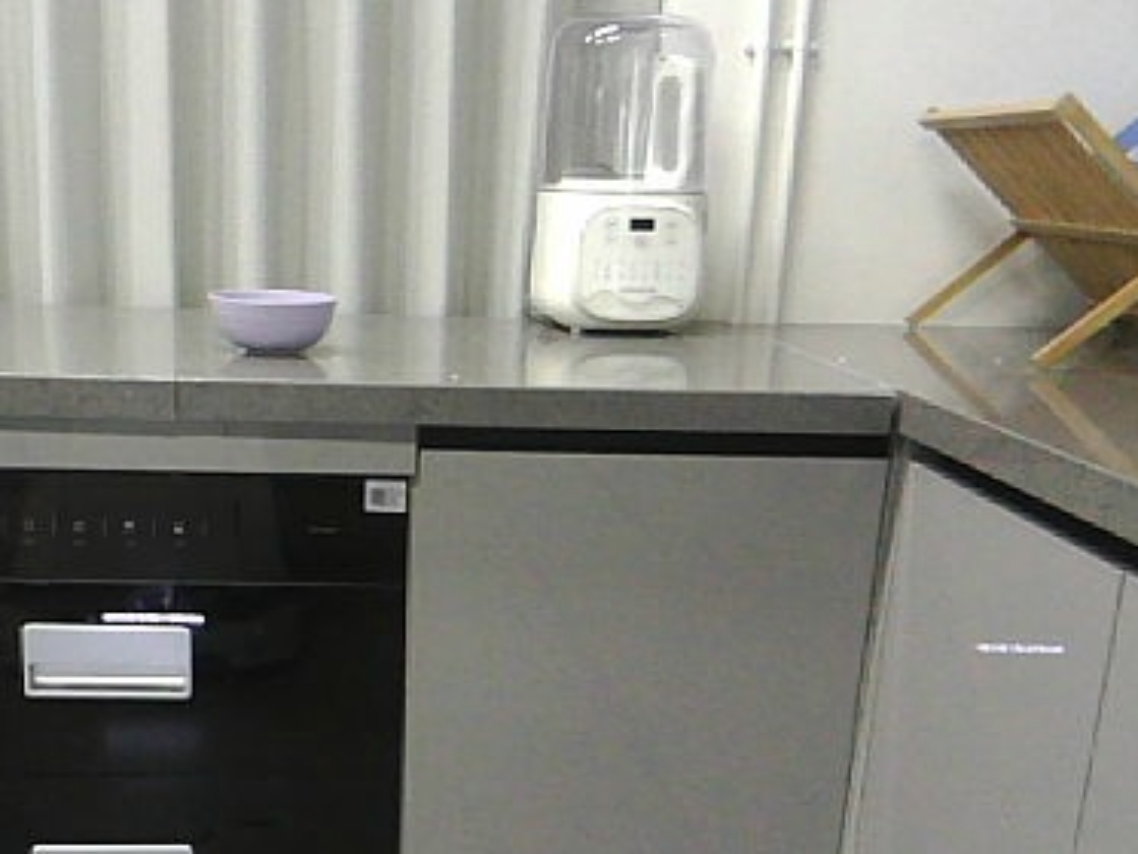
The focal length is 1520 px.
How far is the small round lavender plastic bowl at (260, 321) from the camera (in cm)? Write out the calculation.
True size ≈ 11.5 cm
Edges: (218, 321), (331, 321)
Size in pixels = 331 − 218 = 113 px
Distance = focal length × true size / size in pixels = 1520 × 11.5 / 113 = 154.7 cm
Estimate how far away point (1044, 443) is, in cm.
118.6
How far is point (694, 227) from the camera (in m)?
1.820
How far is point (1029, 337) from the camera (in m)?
1.959
